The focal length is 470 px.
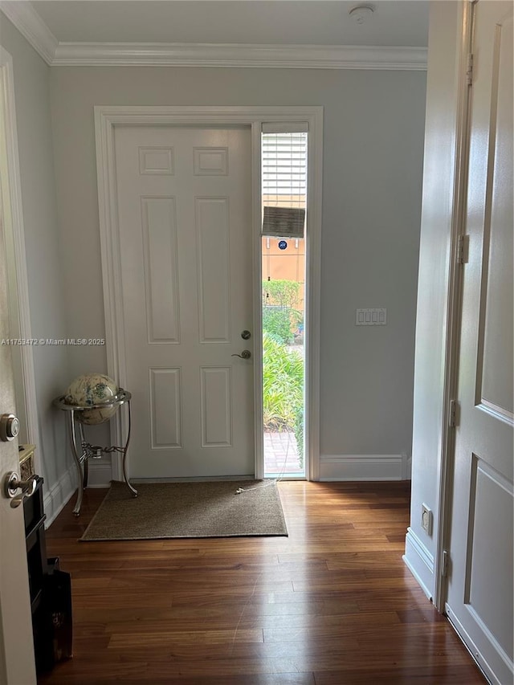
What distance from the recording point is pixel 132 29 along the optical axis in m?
2.55

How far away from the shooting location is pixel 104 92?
2.81 m

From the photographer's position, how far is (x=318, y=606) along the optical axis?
2.00 meters

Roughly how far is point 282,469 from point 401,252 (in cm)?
166

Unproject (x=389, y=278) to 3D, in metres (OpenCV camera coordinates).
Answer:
(0.86, -0.42, 3.04)

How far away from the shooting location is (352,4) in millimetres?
2320

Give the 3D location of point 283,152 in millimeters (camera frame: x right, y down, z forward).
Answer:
(163, -1188, 2932)

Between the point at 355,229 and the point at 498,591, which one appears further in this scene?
the point at 355,229

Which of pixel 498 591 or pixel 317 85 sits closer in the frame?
pixel 498 591

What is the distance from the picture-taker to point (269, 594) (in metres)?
2.08

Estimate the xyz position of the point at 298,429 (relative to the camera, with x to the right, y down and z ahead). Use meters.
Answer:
(0.28, 0.60, 3.23)

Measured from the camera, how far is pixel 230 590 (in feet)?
6.93

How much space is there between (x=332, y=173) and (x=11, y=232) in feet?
6.11

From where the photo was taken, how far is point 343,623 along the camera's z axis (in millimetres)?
1907

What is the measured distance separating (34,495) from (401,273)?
241 cm

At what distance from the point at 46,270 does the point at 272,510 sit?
1.93 meters

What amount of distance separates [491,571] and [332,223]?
2.08 metres

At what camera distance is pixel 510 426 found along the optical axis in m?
1.48

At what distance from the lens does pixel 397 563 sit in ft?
7.54

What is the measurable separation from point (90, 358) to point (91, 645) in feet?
5.53

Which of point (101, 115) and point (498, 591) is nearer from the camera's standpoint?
point (498, 591)
